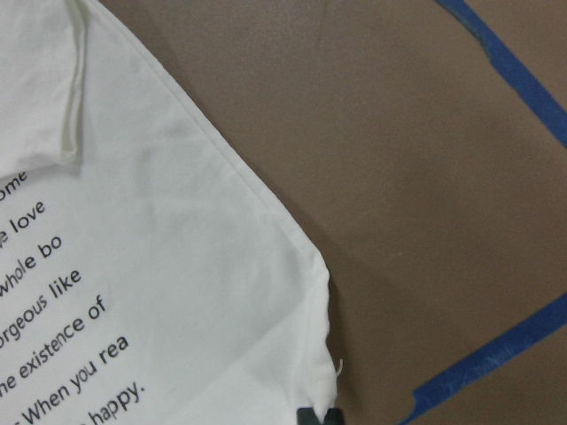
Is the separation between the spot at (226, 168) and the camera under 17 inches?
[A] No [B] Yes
[B]
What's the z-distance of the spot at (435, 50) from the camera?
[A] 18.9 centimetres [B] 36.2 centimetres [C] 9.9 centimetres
[A]
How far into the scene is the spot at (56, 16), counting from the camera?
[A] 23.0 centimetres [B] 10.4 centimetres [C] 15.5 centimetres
[A]
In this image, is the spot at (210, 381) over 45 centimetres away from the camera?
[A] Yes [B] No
[B]
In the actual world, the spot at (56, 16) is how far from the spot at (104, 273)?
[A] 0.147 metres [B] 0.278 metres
[A]
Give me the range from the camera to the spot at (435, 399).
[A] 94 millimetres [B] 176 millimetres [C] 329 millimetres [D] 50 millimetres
[B]
